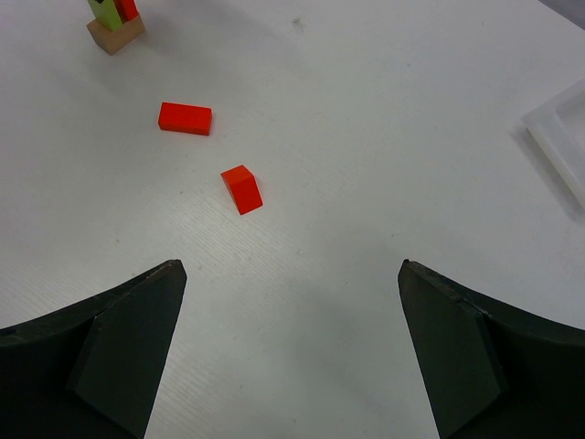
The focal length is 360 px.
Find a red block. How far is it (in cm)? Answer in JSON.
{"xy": [240, 182], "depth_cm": 33.7}
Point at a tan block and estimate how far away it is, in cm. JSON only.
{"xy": [108, 40], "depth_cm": 36.5}
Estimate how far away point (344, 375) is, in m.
0.324
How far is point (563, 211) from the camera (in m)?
0.397
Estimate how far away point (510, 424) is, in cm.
7.4
